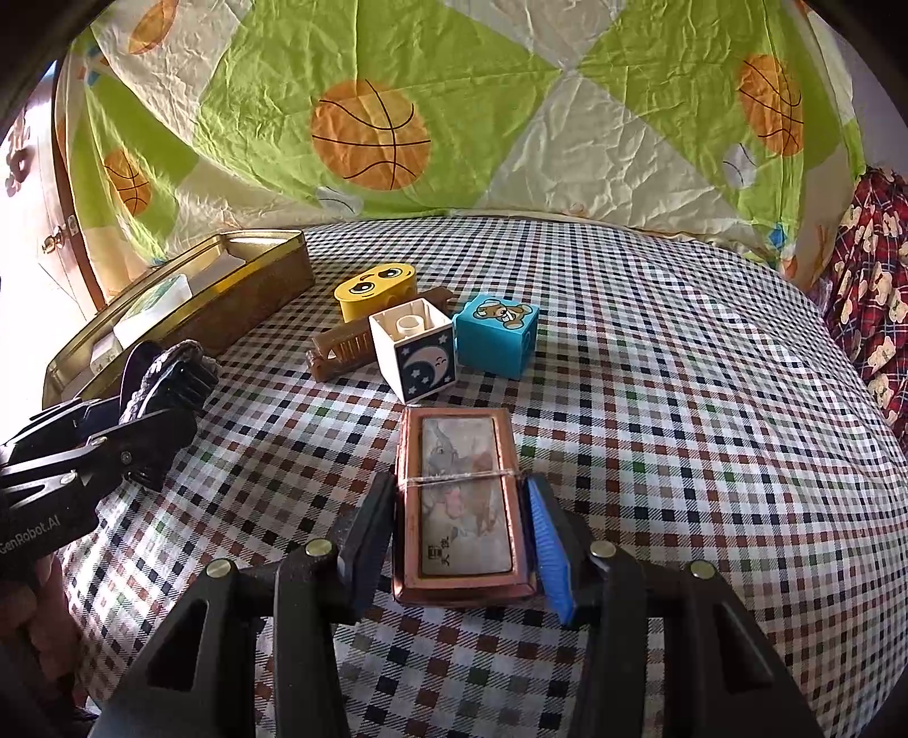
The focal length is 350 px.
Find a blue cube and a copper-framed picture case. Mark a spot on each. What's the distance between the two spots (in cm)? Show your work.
Blue cube: at (496, 331), depth ≈ 17.4 cm
Copper-framed picture case: at (461, 552), depth ≈ 9.5 cm
Difference in the image plane ≈ 7.9 cm
Depth difference = 17.4 − 9.5 = 7.9 cm
Total distance = √(difference in the image plane² + depth difference²) = √(7.9² + 7.9²) = 11.2 cm
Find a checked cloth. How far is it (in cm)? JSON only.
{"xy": [688, 406], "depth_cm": 16.8}
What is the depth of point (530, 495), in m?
0.106
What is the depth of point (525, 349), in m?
0.179
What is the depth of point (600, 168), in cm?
33.0
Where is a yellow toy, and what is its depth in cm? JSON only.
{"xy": [389, 285], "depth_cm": 21.3}
